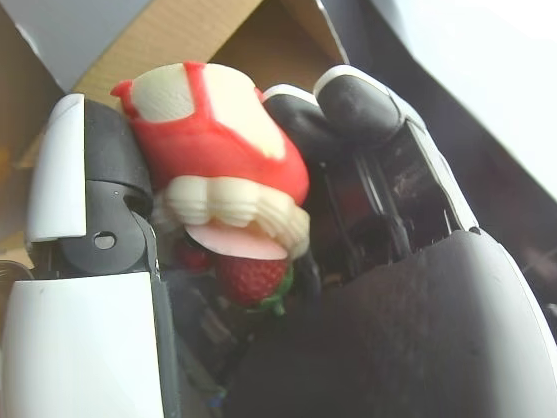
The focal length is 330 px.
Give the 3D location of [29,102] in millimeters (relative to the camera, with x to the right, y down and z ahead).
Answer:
(-225, -96, 329)

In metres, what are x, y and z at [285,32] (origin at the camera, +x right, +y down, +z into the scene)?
(0.008, -0.179, 0.349)

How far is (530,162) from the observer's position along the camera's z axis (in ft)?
1.268

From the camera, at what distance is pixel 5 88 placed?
30.5 cm

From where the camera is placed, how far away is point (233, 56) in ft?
1.219

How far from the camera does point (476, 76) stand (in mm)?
394

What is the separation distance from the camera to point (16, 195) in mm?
409

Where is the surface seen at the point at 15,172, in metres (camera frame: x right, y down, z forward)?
(-0.277, -0.038, 0.381)

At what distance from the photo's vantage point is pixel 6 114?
32.5 centimetres

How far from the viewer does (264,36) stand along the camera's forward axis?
0.358m

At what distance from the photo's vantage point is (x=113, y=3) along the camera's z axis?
193 mm

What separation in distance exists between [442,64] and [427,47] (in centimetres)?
3.0

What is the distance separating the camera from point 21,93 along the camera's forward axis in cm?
31.8
